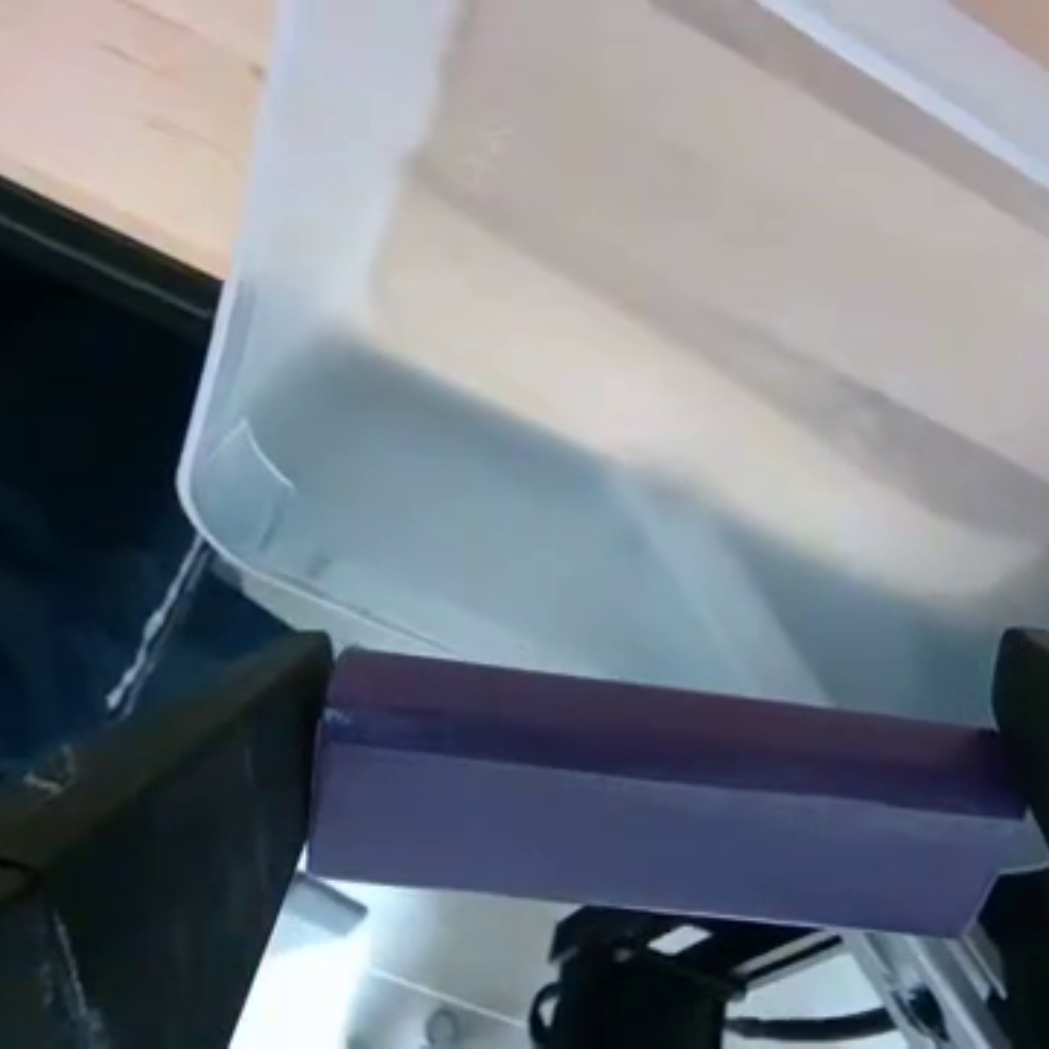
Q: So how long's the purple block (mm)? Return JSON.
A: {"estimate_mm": 74}
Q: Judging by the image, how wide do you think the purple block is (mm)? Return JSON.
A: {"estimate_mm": 24}
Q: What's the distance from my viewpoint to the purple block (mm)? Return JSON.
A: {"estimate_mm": 97}
